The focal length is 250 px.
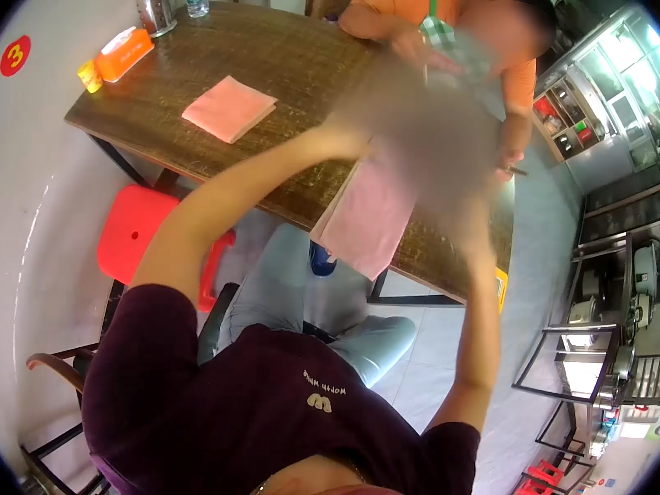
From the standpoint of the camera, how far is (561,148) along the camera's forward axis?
1.841 m

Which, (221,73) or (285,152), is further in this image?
(221,73)

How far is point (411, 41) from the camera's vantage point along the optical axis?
0.348 m

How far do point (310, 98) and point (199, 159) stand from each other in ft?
0.804

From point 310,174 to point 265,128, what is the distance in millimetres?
126

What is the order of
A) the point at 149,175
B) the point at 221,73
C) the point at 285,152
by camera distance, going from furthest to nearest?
the point at 149,175, the point at 221,73, the point at 285,152

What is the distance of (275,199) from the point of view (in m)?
0.392

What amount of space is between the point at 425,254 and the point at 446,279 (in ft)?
0.209

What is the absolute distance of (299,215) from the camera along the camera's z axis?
39.4cm

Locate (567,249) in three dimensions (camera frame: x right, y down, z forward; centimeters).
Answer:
(268.6, 3.0, 191.9)

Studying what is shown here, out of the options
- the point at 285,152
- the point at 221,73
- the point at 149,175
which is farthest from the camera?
the point at 149,175

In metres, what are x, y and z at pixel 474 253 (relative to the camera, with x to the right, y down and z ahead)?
(0.186, 0.007, 0.290)

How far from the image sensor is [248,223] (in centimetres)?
111.6

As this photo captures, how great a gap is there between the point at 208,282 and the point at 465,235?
1011mm

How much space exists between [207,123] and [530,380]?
7.069 feet

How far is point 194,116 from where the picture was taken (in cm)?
37.3

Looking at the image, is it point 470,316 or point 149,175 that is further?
point 149,175

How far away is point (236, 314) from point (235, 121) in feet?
1.368

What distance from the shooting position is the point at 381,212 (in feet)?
1.402

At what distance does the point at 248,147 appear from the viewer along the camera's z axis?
0.400 metres

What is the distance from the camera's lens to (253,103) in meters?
0.390

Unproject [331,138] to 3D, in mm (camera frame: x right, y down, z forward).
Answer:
(3, -141, 307)
